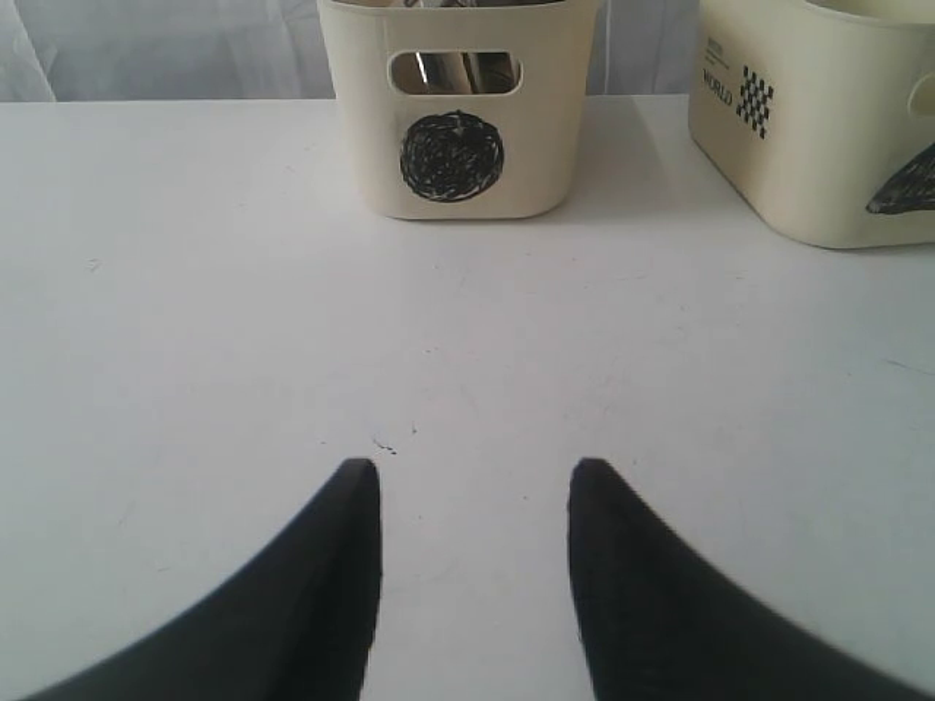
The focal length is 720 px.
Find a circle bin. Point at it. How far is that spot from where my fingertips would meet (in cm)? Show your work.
Where the fingertips would meet: pixel (475, 509), depth ≈ 12.0 cm
Circle bin: pixel (436, 156), depth ≈ 45.9 cm
Forward = object depth - fingertip depth = 45.9 - 12.0 = 33.9 cm
Right of the fingertips ≈ -2.1 cm
Down from the fingertips ≈ -13.5 cm
Total distance = sqrt(forward^2 + right^2 + down^2) = sqrt(33.9^2 + (-2.1)^2 + (-13.5)^2) = 36.5 cm
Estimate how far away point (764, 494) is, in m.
0.308
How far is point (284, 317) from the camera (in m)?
0.417
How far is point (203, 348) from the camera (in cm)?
39.4
